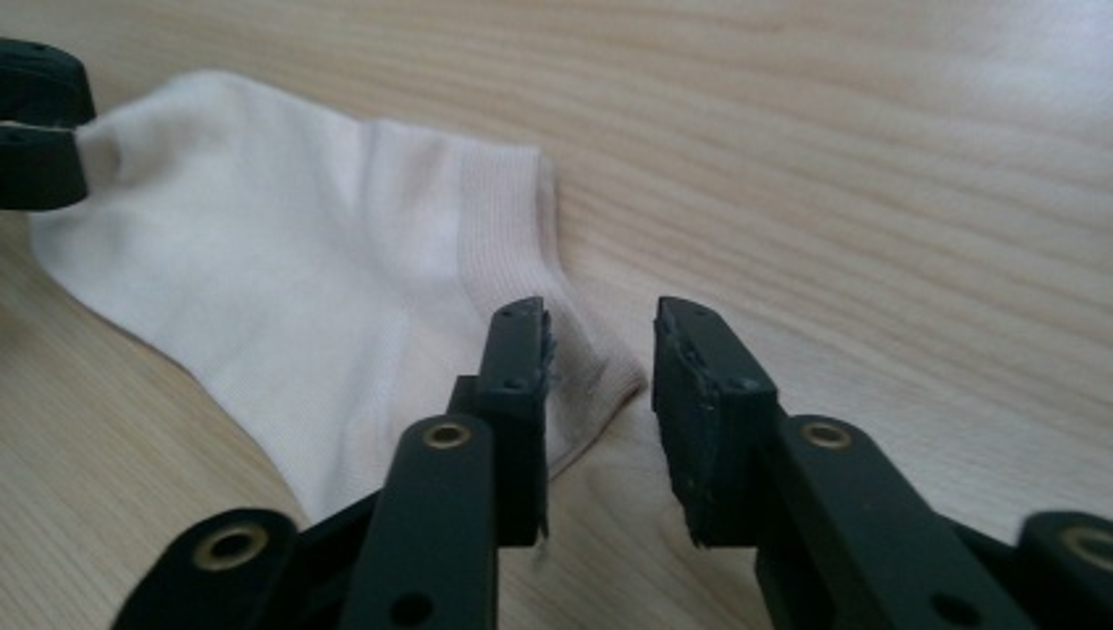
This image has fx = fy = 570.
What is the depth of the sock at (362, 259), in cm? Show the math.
Physical span ≈ 9.5 cm
Opposite edges: (224, 409), (474, 140)
Span in the image = √((474 - 224)² + (409 - 140)²) = 367 px
Depth = focal length × physical span / span in the image = 570 × 9.5 / 367 = 14.8 cm
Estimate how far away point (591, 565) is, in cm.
10.6
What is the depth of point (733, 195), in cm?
13.5
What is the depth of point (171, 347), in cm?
15.3
